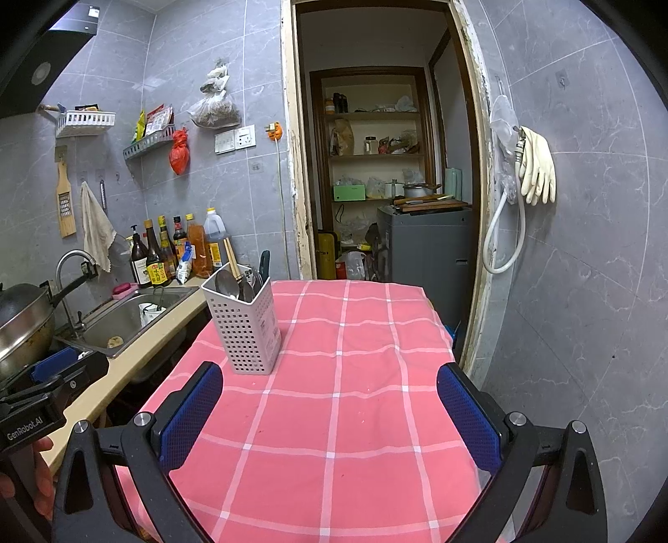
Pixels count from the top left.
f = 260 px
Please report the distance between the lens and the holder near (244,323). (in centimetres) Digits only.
35.5

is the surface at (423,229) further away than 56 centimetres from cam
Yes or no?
Yes

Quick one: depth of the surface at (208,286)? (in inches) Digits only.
14.0

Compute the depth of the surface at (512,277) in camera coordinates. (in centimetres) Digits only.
81.9

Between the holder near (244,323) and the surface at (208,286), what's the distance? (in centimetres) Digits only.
8.0

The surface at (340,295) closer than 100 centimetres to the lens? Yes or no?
Yes

